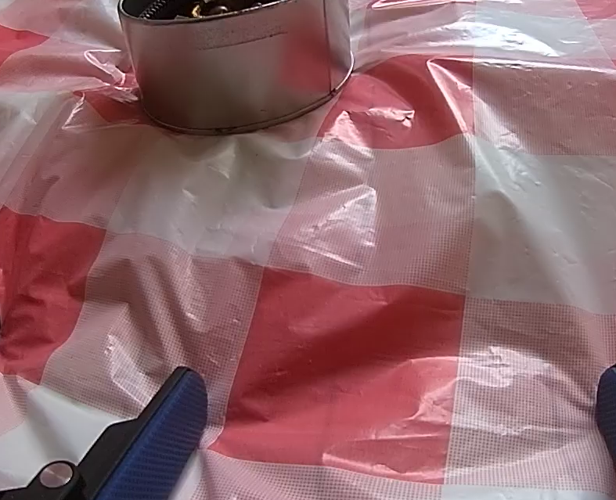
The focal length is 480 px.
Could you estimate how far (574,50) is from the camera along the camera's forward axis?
16.4cm

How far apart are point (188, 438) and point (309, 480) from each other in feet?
0.09

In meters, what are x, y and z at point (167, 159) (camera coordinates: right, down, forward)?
(-0.049, -0.031, 0.161)

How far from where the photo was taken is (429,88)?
16.9 cm

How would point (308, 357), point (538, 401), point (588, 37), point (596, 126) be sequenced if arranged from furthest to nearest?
point (588, 37) → point (596, 126) → point (308, 357) → point (538, 401)

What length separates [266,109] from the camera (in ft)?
0.57

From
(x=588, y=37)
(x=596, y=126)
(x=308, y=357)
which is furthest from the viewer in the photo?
(x=588, y=37)

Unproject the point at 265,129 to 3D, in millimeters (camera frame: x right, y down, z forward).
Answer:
(-16, -43, 171)

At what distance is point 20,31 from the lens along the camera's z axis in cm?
21.0

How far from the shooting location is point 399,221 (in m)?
0.13

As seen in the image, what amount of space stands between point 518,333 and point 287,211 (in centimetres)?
7.4

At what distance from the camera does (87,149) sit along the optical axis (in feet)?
0.54

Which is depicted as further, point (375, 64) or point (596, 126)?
point (375, 64)

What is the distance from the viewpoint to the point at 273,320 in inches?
4.77

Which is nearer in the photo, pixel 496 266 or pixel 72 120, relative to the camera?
pixel 496 266

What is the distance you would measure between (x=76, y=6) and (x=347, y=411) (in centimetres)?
24.8

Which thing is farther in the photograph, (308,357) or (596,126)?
(596,126)

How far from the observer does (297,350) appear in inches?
4.57

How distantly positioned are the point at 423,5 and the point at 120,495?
23.4cm

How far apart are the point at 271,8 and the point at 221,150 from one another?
0.05 metres

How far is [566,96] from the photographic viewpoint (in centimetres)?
14.7

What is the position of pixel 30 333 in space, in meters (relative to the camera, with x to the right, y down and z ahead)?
(-0.087, 0.025, 0.130)
